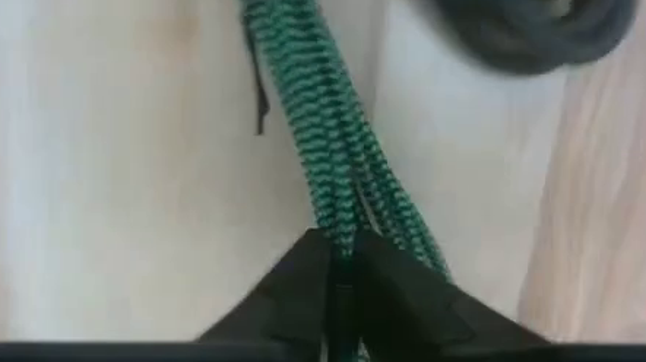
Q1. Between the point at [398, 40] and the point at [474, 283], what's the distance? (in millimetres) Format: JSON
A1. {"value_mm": 65}

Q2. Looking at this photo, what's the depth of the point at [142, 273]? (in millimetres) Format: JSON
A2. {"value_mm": 122}

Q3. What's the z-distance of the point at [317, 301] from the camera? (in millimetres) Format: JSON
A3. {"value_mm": 71}

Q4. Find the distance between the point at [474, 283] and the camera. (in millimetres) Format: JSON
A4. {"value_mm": 125}

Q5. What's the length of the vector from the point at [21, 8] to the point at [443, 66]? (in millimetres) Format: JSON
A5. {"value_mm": 99}

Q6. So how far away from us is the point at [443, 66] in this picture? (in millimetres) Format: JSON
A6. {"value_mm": 110}

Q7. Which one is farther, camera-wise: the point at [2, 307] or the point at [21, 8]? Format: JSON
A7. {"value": "point at [2, 307]"}

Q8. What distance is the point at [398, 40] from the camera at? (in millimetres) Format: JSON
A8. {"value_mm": 108}

